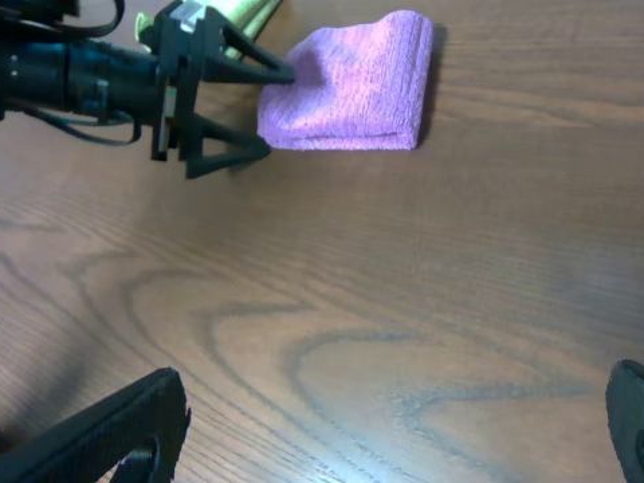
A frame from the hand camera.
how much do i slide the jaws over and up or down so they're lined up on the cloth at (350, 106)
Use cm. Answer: left by 3.1 / up by 2.2
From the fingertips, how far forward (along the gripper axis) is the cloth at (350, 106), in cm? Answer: 29.6
